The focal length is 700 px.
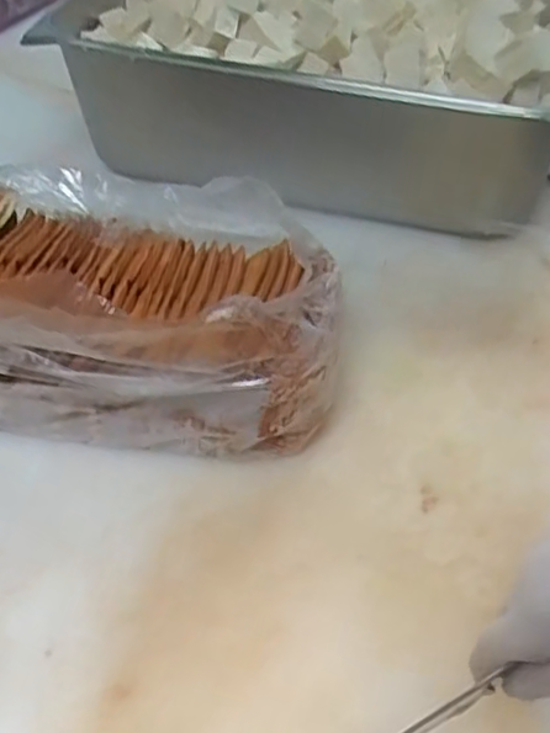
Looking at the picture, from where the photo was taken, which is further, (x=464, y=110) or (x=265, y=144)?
(x=265, y=144)

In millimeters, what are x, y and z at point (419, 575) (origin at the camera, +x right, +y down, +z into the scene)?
(100, 144, 464)

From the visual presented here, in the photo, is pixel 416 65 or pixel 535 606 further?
pixel 416 65

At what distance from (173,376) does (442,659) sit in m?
0.251

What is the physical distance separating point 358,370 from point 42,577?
0.293 m

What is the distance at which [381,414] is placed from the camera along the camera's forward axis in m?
0.565

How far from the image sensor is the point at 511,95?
0.667 meters

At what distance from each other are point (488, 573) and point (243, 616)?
172mm

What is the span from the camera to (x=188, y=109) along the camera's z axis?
2.315 ft

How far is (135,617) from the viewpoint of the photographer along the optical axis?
0.459 meters

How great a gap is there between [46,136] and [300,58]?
0.306 meters

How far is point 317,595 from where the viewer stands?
457 mm

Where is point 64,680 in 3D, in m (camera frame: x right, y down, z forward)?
(-0.131, 0.195, 0.428)

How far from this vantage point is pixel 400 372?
0.599 metres

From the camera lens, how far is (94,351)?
0.443m

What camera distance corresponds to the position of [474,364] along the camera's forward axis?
60.7 cm

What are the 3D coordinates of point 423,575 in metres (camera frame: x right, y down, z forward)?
(0.102, 0.144, 0.464)

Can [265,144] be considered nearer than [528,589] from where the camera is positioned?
No

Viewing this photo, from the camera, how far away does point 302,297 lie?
0.493 metres

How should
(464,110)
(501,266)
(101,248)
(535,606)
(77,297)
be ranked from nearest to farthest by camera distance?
(535,606) → (77,297) → (101,248) → (464,110) → (501,266)

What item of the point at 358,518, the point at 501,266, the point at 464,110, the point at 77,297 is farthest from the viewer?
the point at 501,266

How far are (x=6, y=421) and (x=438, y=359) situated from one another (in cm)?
35.5

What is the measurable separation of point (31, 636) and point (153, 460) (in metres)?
0.152
